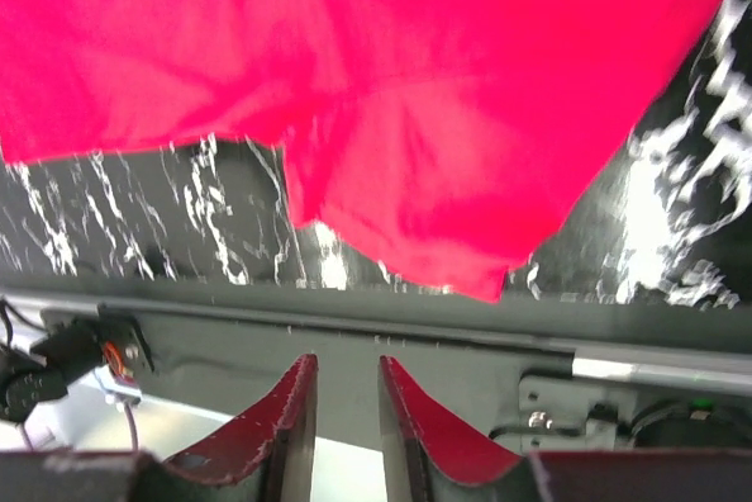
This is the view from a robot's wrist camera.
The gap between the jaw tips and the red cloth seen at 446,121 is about 18.4 centimetres.
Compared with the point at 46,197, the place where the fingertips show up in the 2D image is lower.
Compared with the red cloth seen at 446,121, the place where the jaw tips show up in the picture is lower.
